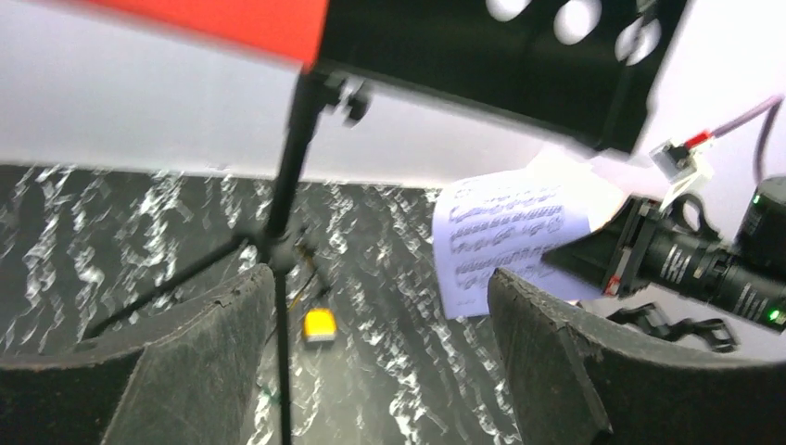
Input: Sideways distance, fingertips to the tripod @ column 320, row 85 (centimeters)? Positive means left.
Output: 4.0
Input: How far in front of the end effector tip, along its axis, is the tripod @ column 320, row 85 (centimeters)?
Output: 15.5
